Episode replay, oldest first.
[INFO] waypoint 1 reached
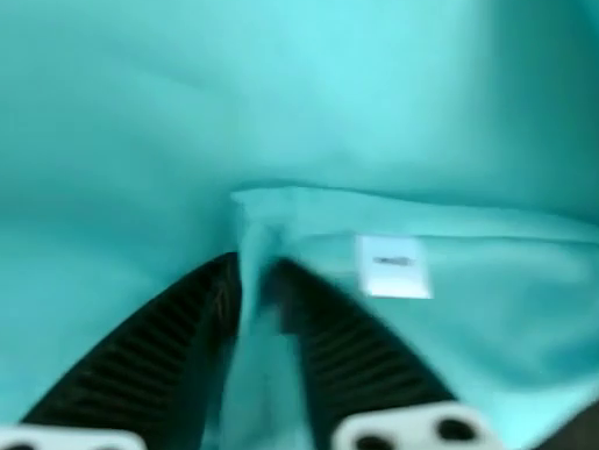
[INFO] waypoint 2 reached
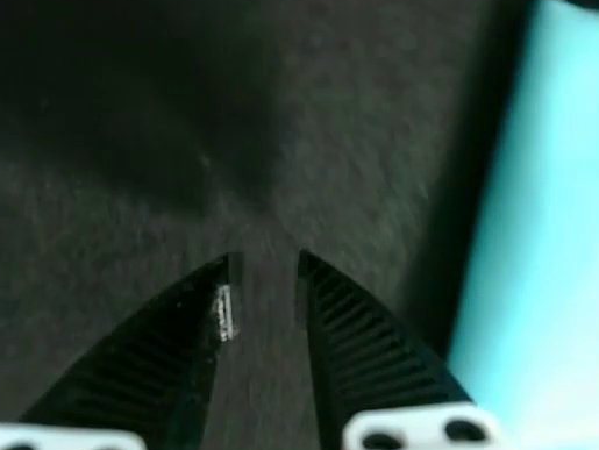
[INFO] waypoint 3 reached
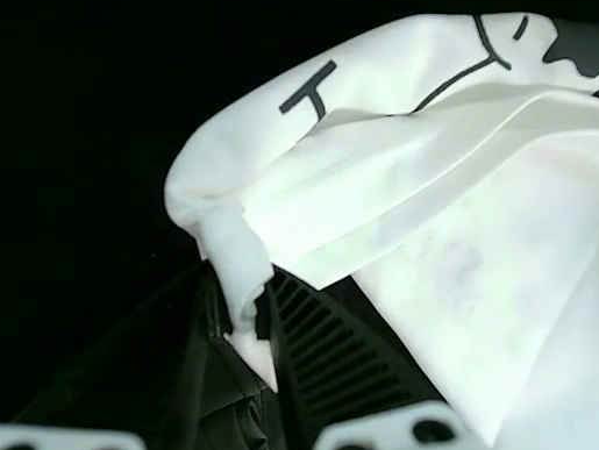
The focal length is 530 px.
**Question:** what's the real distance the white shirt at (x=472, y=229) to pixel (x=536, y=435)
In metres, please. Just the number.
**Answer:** 0.068

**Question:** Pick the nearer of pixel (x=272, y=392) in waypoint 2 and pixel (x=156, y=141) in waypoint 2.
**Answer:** pixel (x=156, y=141) in waypoint 2

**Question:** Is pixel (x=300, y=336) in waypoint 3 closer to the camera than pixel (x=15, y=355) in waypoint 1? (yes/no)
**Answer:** Yes

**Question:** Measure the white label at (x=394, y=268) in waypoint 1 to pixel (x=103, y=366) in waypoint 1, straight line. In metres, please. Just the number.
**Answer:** 0.079

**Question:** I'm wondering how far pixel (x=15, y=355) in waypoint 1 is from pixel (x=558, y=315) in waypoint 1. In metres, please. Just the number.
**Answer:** 0.145

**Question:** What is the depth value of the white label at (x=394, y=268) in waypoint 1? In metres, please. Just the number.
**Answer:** 0.142

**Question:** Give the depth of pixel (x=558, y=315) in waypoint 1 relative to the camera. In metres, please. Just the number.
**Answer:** 0.149

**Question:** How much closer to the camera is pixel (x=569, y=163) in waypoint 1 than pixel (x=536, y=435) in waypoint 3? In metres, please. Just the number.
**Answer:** 0.028

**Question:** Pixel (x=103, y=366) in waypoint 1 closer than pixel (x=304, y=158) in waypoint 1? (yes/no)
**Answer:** Yes

